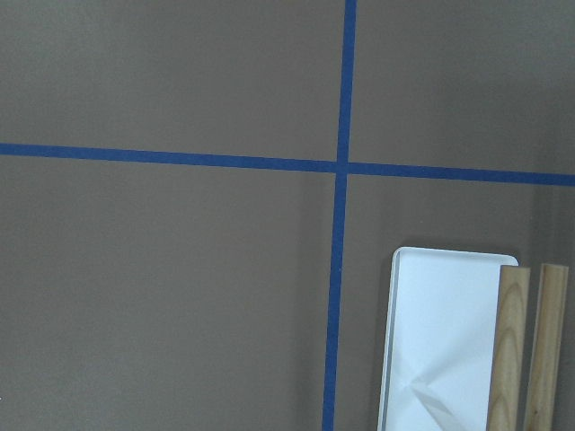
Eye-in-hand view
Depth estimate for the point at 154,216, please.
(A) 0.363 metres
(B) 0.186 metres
A
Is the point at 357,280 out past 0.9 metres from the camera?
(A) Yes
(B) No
B
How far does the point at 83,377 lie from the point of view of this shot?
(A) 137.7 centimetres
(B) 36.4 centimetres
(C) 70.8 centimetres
B
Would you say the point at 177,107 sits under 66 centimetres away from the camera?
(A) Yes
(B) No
A
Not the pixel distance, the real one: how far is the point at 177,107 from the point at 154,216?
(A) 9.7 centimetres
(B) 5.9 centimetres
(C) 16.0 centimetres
A
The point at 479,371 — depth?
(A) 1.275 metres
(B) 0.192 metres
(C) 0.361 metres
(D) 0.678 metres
C
